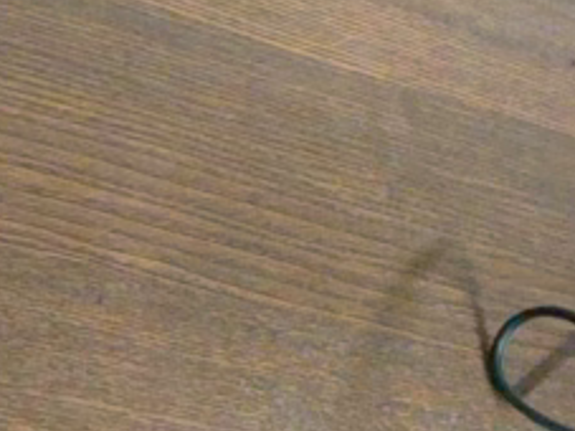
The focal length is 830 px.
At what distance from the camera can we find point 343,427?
0.28 metres

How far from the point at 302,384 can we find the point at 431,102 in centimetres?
13.5

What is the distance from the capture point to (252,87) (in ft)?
1.03

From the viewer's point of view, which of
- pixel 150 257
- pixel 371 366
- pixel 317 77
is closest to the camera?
pixel 150 257

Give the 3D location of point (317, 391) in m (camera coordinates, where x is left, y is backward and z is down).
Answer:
(-0.009, -0.282, 0.060)

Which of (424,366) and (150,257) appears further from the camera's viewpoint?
(424,366)

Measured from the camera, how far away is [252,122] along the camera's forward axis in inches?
12.16

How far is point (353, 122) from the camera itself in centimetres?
32.8

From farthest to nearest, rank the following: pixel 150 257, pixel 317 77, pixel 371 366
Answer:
pixel 317 77 → pixel 371 366 → pixel 150 257

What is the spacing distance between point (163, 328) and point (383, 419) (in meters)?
0.08

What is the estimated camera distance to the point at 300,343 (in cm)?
28.5

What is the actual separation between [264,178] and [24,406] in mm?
119

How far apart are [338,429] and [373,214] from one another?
8.3 cm

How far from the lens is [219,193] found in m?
0.29

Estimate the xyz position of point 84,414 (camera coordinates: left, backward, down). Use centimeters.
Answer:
(6.2, -24.5, 6.1)

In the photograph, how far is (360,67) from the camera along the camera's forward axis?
34.0 centimetres

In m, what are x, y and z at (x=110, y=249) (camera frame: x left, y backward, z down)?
(0.059, -0.267, 0.011)

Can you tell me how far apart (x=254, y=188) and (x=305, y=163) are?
25mm

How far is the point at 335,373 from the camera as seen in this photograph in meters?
0.29

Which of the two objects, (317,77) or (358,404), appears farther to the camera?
(317,77)

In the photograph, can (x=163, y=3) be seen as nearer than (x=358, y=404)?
No

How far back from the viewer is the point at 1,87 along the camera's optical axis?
0.888ft

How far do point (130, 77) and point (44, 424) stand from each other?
0.13 metres
